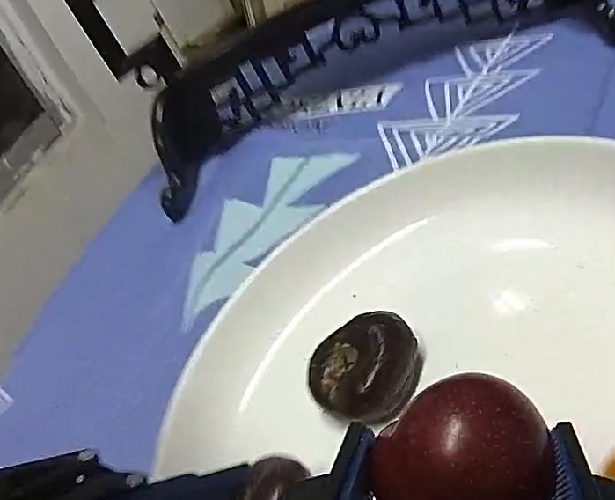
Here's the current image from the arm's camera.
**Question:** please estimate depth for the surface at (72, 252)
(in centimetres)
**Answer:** ~130.1 centimetres.

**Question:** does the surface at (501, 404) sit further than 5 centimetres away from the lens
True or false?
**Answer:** True.

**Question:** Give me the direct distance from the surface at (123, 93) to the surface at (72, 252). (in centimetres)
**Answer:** ~41.4 centimetres.

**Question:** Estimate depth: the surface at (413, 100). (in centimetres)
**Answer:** ~38.9 centimetres.

